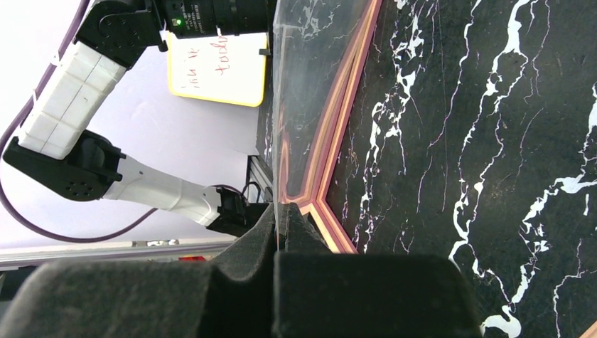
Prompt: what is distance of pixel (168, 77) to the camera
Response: Close to 0.814 m.

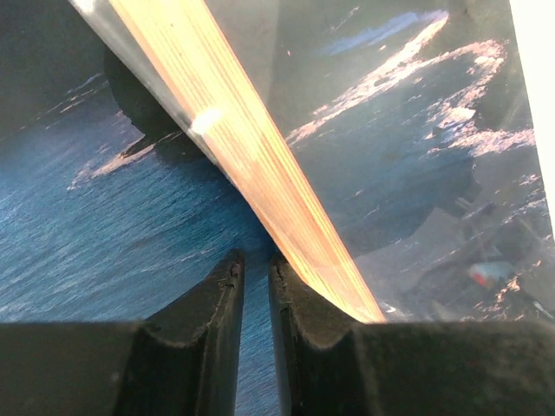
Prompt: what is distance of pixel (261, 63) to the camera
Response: Close to 0.117 m.

